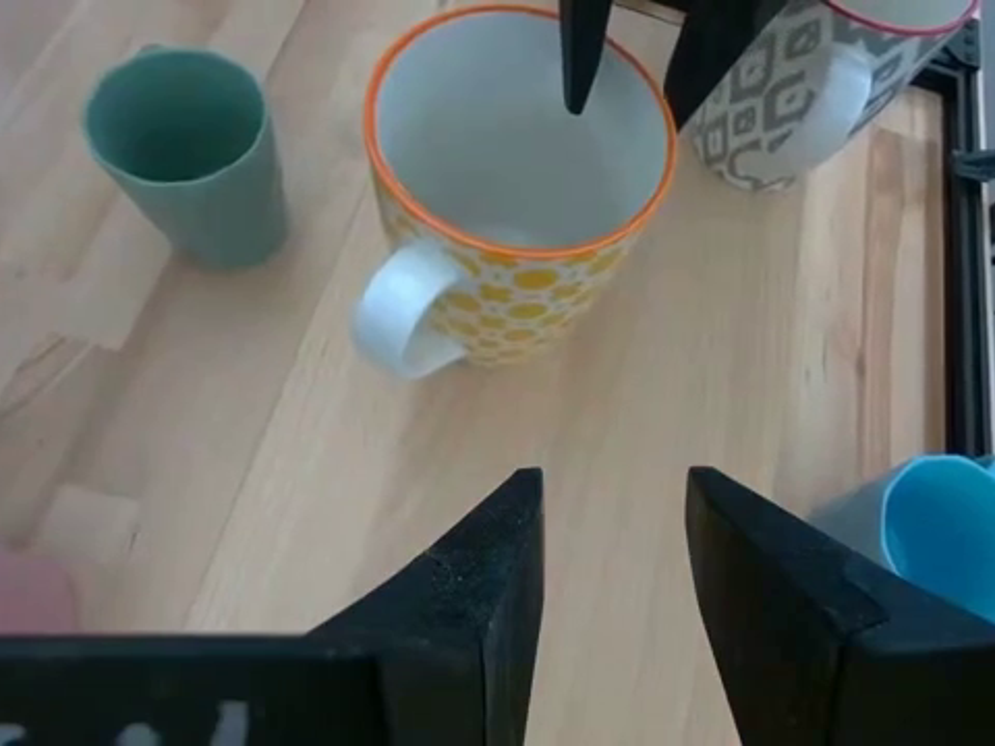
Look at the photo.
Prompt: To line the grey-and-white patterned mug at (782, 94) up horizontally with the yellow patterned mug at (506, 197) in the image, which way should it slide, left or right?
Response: left

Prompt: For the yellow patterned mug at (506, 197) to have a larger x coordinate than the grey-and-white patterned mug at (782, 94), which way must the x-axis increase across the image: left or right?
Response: left

